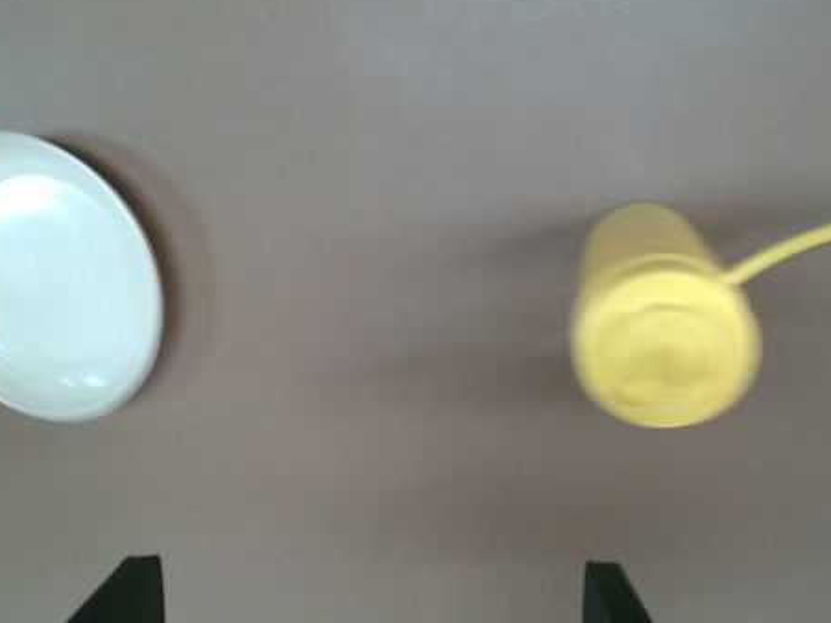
1. Suppose two copies of the cream-white plate @ (26, 256) slid sideways at the same speed in opposite directions. Which way, left or right, is the one that exits the photo last going?
a. left
b. right
b
2. If you had to point to where the cream-white plate @ (26, 256) is, would you point left or right of centre?
a. left
b. right
a
